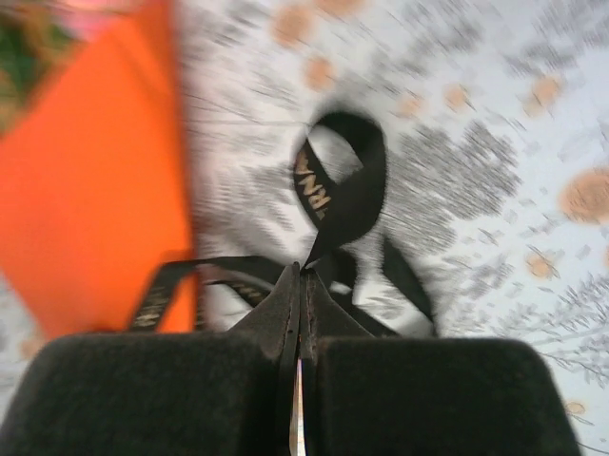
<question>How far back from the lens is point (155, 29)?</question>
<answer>10.3 inches</answer>
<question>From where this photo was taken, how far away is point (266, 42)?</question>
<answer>10.5 inches</answer>
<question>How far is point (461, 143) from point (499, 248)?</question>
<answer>2.8 inches</answer>
